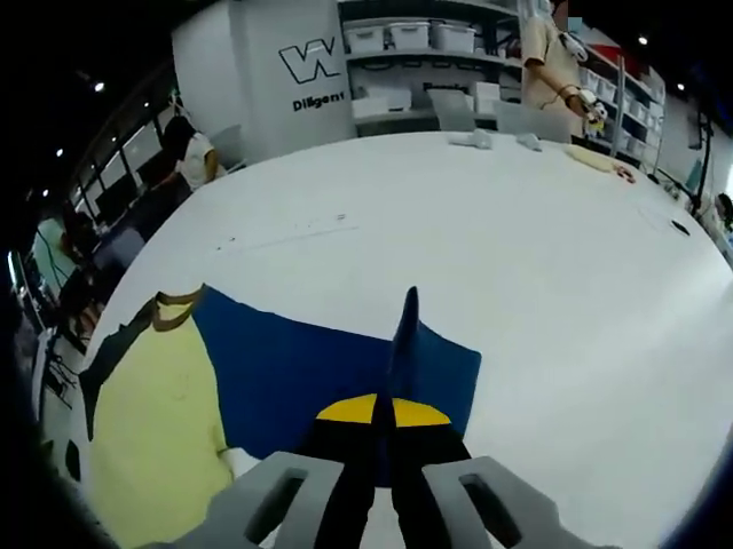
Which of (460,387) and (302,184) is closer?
(460,387)

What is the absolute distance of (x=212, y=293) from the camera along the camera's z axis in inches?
10.64

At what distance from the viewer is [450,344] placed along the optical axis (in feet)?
0.64

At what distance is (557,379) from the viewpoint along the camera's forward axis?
0.505ft

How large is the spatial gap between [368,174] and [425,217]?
222 mm

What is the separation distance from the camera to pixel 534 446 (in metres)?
0.12

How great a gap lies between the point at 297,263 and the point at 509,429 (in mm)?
290

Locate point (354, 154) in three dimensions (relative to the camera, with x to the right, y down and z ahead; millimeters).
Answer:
(-69, -372, 607)

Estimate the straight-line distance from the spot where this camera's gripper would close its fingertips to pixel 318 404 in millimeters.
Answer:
80

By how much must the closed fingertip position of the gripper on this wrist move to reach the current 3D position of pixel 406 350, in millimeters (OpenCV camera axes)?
(4, -19, 5)

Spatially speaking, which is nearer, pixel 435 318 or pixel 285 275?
pixel 435 318

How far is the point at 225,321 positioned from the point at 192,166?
74.33 inches

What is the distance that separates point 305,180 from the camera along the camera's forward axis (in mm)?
513

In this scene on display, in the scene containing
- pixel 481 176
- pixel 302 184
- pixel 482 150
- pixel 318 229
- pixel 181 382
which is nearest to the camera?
pixel 181 382

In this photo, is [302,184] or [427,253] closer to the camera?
[427,253]

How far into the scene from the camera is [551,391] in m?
0.15

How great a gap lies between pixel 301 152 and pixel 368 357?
81.2 cm

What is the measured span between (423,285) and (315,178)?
40.7 centimetres

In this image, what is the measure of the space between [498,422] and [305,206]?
427 millimetres

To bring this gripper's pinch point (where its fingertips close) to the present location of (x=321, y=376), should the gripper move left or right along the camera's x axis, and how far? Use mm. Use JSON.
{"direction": "left", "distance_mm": 59}

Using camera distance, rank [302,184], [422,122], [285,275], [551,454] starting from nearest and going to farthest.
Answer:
[551,454], [285,275], [302,184], [422,122]

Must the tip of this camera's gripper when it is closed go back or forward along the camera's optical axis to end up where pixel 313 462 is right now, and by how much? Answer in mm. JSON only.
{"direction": "back", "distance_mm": 70}

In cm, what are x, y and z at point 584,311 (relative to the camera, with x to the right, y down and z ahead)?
(22.1, 2.7, 19.0)

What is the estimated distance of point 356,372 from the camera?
18.6cm

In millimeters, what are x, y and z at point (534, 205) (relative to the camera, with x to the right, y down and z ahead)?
(266, -141, 337)

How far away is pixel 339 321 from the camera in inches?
8.94

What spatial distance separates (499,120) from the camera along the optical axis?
0.72 meters
